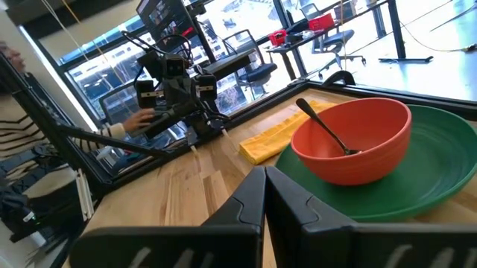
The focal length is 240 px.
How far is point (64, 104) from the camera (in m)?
3.383
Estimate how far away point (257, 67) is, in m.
3.840
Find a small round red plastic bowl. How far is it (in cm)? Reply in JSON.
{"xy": [368, 121], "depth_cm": 37.3}
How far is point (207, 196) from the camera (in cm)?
49.2
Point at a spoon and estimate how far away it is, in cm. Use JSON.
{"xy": [302, 103], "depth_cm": 40.5}
